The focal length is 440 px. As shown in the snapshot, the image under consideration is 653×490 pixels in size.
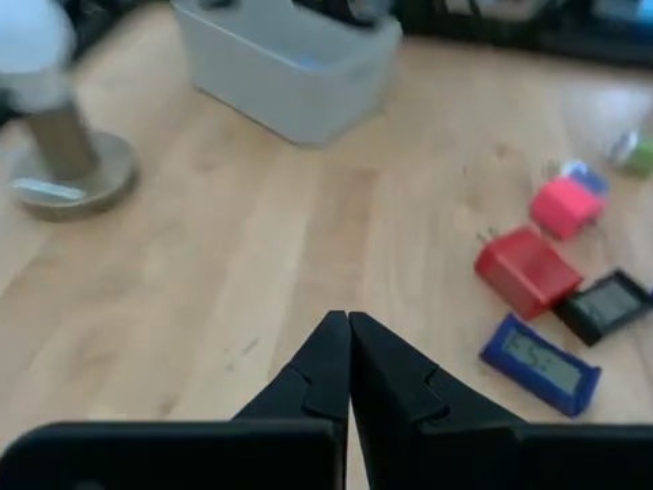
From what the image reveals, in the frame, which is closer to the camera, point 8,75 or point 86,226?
point 8,75

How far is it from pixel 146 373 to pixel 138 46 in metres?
0.432

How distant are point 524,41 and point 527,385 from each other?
496 mm

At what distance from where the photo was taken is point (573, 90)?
548mm

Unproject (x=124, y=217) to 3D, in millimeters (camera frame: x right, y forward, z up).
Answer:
(-162, 345, 22)

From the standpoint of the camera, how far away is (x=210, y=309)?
0.300m

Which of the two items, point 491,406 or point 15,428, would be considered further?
point 15,428

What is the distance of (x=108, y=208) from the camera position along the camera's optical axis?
0.346m

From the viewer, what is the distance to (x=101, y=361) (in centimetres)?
26.7

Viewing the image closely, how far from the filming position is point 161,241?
13.13 inches

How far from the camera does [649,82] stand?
0.579 meters

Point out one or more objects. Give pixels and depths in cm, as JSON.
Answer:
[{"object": "bulb stand", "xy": [70, 170], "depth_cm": 33.3}, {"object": "tub", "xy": [287, 61], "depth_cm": 36.3}]

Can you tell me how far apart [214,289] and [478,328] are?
0.187 metres

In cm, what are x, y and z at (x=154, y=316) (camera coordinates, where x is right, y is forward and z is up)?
(-11.7, 29.1, -4.8)

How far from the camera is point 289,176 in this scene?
39.6cm

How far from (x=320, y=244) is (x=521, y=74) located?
393mm

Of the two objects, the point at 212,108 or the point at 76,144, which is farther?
the point at 212,108

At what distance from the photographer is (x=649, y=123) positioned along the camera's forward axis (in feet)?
1.679
